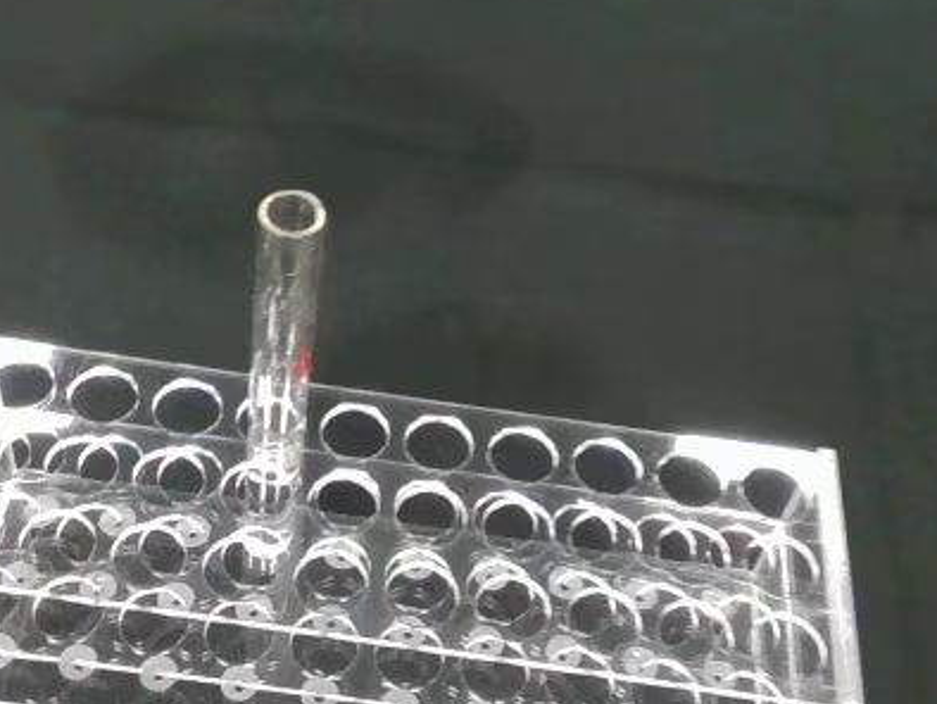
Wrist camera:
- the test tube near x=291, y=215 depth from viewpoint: 13.9 inches.
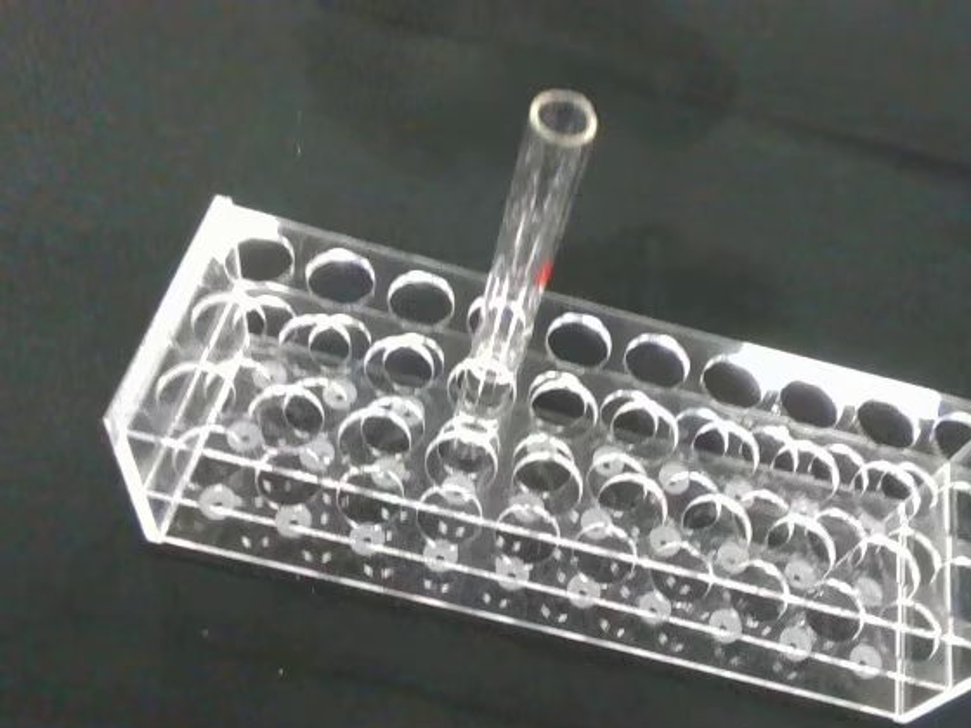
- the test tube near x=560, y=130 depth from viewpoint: 9.8 inches.
